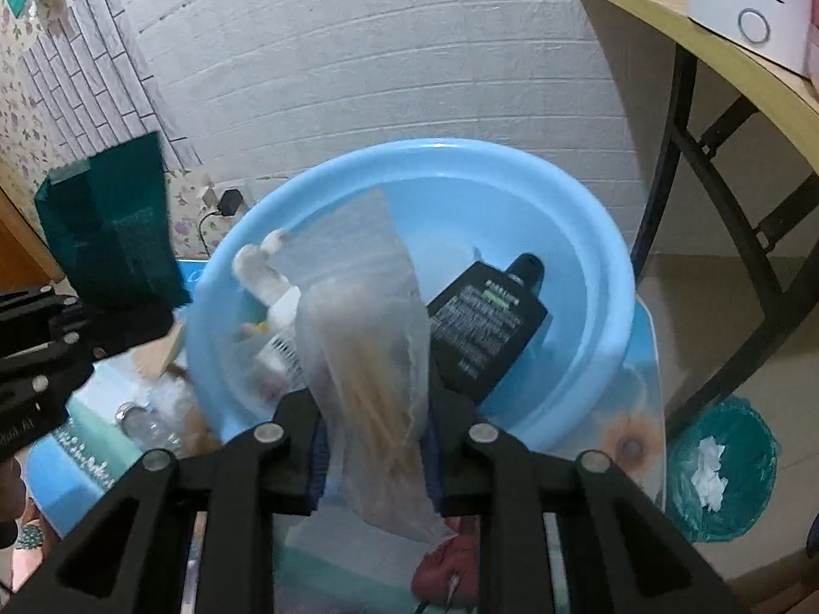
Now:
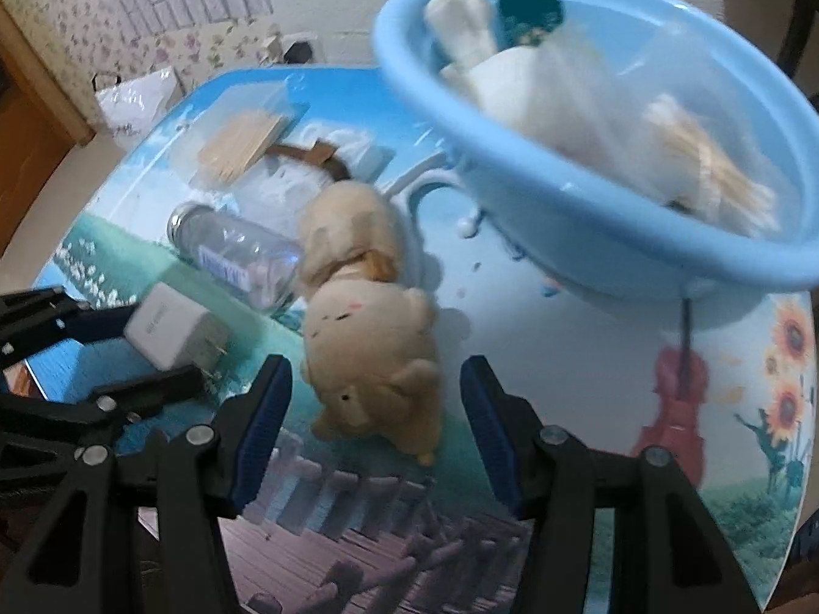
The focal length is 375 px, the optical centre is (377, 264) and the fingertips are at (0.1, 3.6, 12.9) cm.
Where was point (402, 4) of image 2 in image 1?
[222, 253]
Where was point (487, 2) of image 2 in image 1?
[284, 240]
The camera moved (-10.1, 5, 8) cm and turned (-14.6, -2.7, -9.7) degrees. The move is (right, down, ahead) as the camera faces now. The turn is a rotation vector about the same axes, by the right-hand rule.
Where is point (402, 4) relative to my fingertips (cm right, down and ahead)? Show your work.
Match in image 1: (222, 253)
Lens distortion: too large to triangulate
Estimated depth ≈ 14.5 cm
Right of the camera ≈ 1.2 cm
Down from the camera ≈ -12.2 cm
Offset = (right, down, depth) - fingertips = (1.2, -12.2, 14.5) - (0.1, 3.6, 12.9) = (1.1, -15.8, 1.6) cm
Between the fingers? no
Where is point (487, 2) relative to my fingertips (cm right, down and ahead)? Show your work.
Match in image 1: (284, 240)
Lens distortion: too large to triangulate
Estimated depth ≈ 16.1 cm
Right of the camera ≈ 6.0 cm
Down from the camera ≈ -14.3 cm
Offset = (right, down, depth) - fingertips = (6.0, -14.3, 16.1) - (0.1, 3.6, 12.9) = (5.9, -17.9, 3.2) cm
Between the fingers? no
